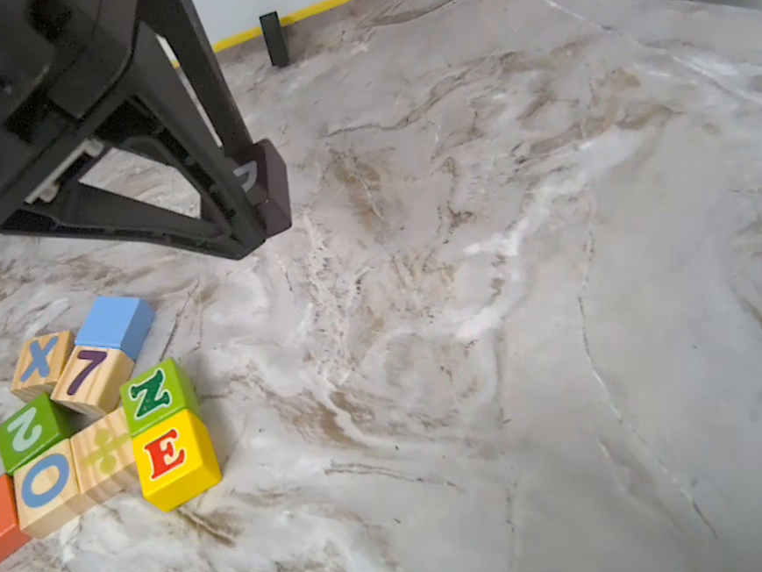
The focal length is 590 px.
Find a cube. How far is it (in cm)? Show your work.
Position in the image: (37, 429)
Opposite edges: (0, 451), (60, 412)
Apparent size = sqrt((60 - 0)^2 + (451 - 412)^2) = 72 px
Actual size ≈ 3.3 cm
Distance from the camera = focal length * actual size / apparent size = 590 * 3.3 / 72 = 27.0 cm
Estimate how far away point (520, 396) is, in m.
0.242
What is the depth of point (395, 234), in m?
0.307
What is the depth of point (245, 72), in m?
0.426
